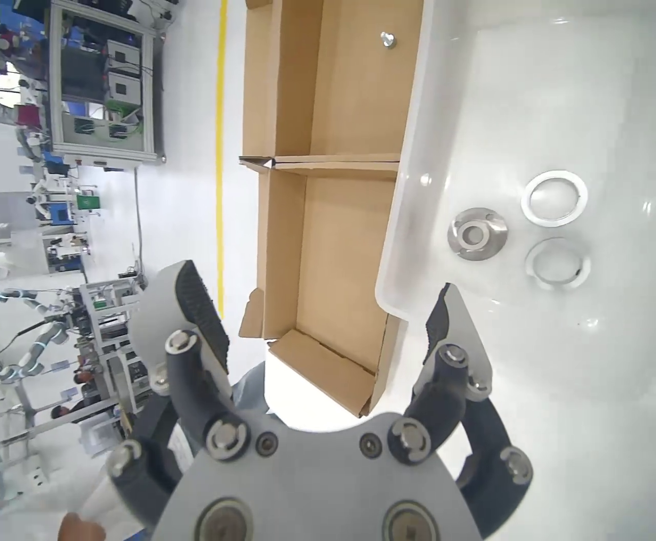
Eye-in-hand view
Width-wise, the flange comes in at 5.4 cm.
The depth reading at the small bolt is 27.0 cm.
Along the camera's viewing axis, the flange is 24.4 cm out.
